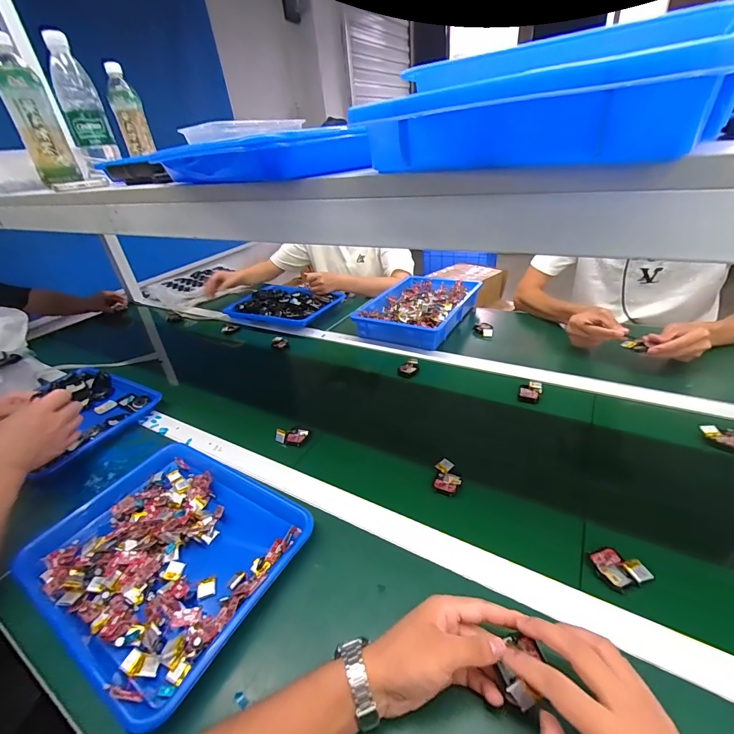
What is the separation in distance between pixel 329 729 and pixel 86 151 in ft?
2.926

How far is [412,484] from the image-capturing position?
78.0 cm

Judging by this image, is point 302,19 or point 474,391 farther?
point 302,19

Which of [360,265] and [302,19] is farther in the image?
[302,19]

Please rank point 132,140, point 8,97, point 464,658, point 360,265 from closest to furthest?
point 464,658 < point 8,97 < point 132,140 < point 360,265

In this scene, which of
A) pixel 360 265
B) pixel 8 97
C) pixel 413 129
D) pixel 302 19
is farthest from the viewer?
pixel 302 19

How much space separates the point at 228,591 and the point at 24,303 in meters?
1.453

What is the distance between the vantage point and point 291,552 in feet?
1.427

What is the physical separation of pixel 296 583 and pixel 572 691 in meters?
0.287

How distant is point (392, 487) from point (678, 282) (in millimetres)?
810

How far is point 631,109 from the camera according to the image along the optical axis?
0.236 meters

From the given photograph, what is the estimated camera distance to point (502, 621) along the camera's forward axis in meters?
0.320

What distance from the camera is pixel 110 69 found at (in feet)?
2.417

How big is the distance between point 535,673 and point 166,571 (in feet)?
1.351

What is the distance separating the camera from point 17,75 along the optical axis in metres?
0.552

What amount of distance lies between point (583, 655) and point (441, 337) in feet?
2.083

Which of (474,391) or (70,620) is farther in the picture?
(474,391)

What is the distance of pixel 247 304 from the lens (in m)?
1.091

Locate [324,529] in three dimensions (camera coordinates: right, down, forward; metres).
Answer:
(-0.055, 0.210, 0.466)

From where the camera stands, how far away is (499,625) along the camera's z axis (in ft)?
1.052

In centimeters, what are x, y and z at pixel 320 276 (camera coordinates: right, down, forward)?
(-13.9, -27.2, 108.3)

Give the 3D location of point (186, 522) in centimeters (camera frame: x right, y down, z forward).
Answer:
(-24.5, 21.1, 48.9)

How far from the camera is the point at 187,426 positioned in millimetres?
685
